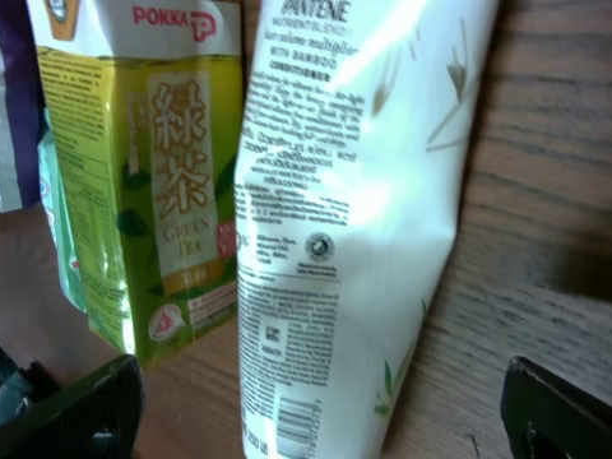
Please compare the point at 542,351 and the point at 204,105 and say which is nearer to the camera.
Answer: the point at 542,351
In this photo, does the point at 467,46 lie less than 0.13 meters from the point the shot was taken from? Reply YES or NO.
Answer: YES
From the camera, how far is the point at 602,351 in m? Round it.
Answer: The depth is 0.11 meters.
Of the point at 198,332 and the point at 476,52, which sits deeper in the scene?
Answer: the point at 198,332
